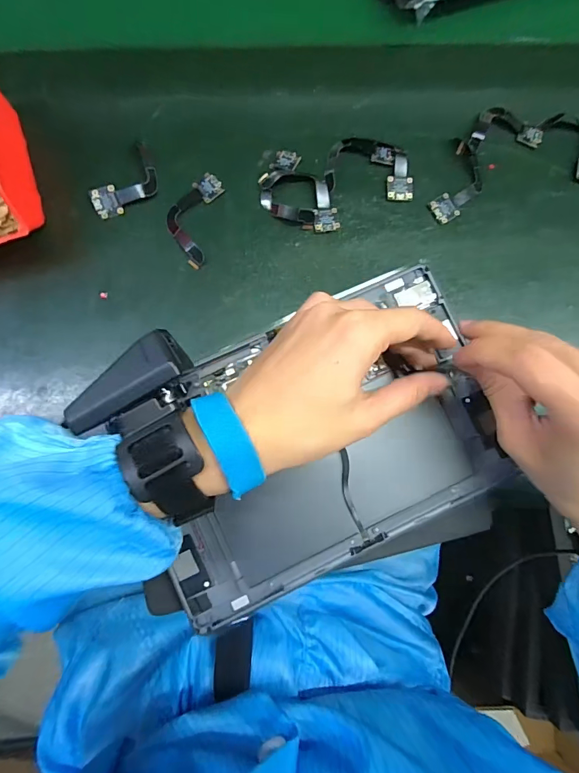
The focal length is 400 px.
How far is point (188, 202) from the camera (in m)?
0.32
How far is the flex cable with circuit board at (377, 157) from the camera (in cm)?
32.6
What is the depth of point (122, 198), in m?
0.31
